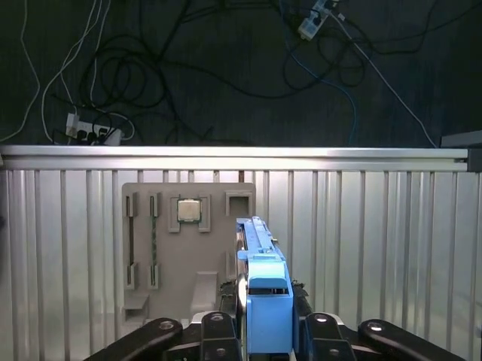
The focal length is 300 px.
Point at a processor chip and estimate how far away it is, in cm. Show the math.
Position in the image: (188, 207)
Edge pixels: (189, 199), (189, 222)
Apparent size = 222 - 199 = 23 px
Real size ≈ 3.4 cm
Depth = focal length * real size / apparent size = 300 * 3.4 / 23 = 44.3 cm
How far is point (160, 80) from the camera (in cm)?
126.0
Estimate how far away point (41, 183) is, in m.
0.457
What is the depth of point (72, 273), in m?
0.467
